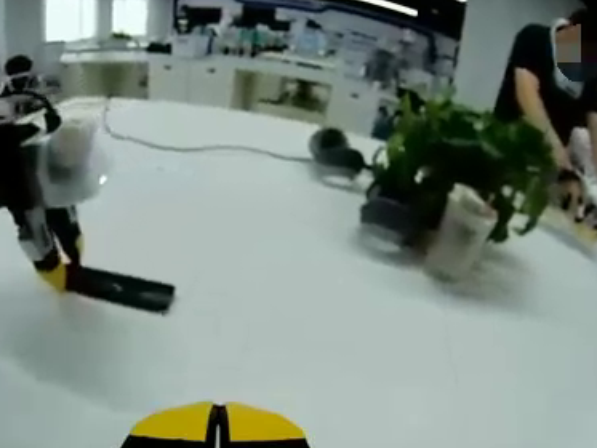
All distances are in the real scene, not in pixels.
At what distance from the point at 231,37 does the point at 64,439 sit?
5.278m

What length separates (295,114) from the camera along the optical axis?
4.093m

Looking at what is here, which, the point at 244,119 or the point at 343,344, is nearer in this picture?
the point at 343,344

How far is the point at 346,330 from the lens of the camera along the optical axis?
0.375 meters

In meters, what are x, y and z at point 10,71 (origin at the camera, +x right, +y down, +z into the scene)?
(-2.732, -1.634, 2.200)

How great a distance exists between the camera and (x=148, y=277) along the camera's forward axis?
37.2 centimetres

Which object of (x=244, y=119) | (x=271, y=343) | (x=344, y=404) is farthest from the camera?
(x=244, y=119)

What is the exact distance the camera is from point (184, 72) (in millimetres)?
2626

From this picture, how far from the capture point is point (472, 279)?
53.0cm

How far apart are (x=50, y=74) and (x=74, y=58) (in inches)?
11.77

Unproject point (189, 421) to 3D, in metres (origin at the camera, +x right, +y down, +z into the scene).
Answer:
(-0.027, 0.055, 0.079)

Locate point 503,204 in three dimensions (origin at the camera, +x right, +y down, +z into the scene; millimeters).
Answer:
(353, -36, 500)

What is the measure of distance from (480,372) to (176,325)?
375mm

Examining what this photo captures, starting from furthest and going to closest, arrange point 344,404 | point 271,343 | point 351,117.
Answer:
point 351,117, point 271,343, point 344,404

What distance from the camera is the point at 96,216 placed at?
44.9cm

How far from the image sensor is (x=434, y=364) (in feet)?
1.170

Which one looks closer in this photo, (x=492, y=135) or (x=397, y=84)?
(x=492, y=135)

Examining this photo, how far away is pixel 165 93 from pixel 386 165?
8.852 ft

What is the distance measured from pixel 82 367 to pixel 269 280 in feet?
0.801

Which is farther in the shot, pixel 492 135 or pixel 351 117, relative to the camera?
pixel 351 117

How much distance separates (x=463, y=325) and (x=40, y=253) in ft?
1.730

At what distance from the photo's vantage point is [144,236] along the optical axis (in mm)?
437

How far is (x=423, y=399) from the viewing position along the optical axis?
0.311 metres
